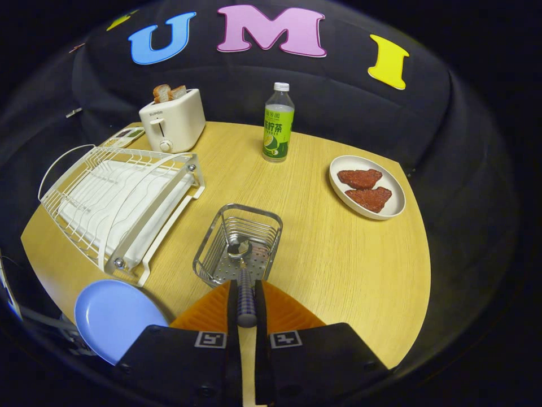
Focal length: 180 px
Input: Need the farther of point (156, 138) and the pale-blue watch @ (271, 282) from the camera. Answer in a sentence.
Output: This photo doesn't show any pale-blue watch.
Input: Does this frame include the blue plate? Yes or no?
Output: Yes
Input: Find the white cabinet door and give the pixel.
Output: There isn't a white cabinet door in this view.
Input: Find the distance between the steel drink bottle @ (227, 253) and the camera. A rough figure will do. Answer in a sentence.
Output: No steel drink bottle in view, so I can't say.
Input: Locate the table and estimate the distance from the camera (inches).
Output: (335, 254), 11 inches
